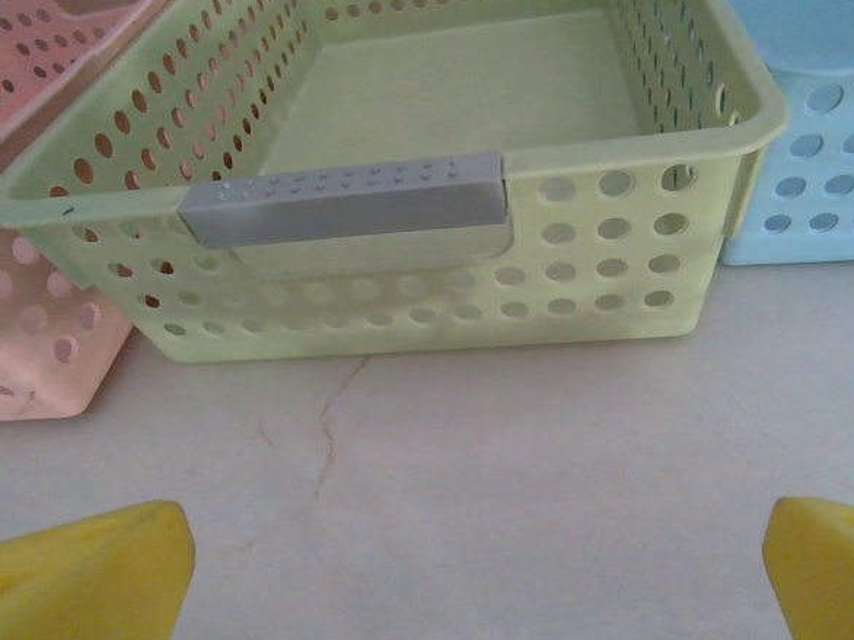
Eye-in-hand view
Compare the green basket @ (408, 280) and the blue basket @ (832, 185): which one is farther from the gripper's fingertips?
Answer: The blue basket
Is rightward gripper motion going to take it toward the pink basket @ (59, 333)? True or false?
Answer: False
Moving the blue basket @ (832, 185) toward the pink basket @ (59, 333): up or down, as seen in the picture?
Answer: Down
